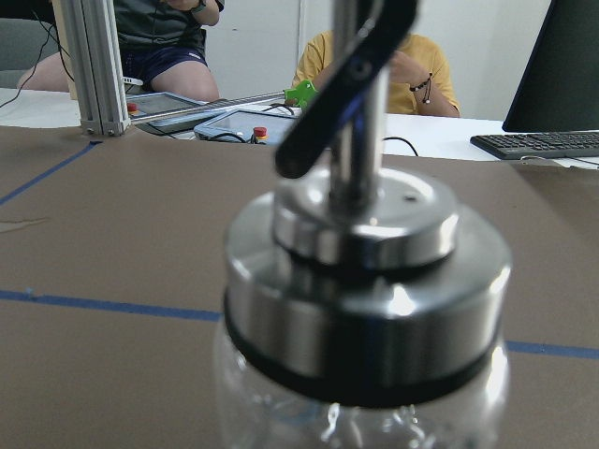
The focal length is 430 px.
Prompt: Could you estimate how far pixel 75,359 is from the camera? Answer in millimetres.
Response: 277 mm

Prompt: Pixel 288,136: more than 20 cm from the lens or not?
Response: No

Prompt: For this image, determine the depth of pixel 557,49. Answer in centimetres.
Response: 61.9 cm

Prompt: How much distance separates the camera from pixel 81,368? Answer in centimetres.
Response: 27.1 cm

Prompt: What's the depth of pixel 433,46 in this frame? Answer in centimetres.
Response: 144.7 cm

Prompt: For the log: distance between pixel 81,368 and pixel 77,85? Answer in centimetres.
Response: 49.9 cm

